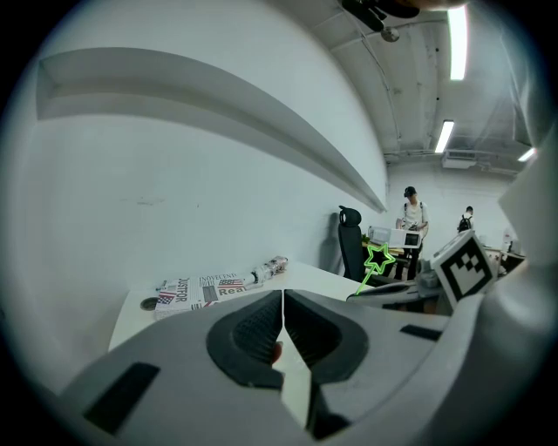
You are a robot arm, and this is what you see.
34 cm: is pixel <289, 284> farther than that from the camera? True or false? true
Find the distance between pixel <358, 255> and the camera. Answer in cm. Roughly 105.2 cm.
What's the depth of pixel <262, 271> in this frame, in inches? It's 19.3 in away.
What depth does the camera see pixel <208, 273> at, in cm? Close to 45.1 cm.
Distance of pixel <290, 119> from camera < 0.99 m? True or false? true
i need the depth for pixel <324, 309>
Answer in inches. Approximately 2.7 in.
